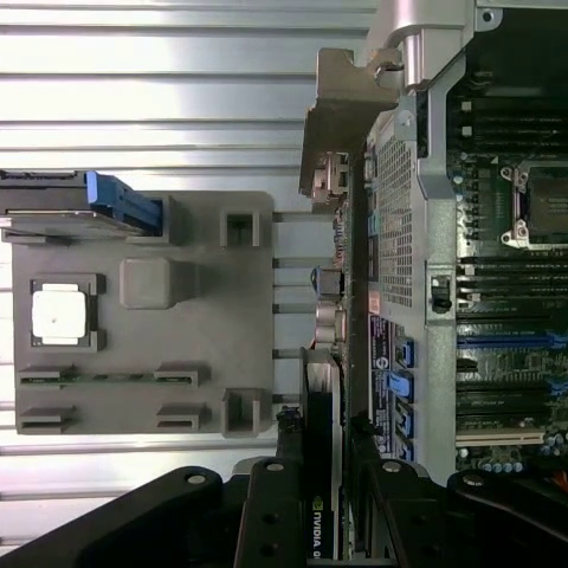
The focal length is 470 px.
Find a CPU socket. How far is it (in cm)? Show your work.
Location: (560, 200)
Endpoints: (555, 161), (555, 249)
Apparent size = 249 - 161 = 88 px
Physical size ≈ 7.5 cm
Distance from the camera = focal length · physical size / apparent size = 470 · 7.5 / 88 = 40.1 cm
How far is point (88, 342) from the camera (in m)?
0.382
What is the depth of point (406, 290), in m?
0.280
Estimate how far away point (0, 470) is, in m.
0.402
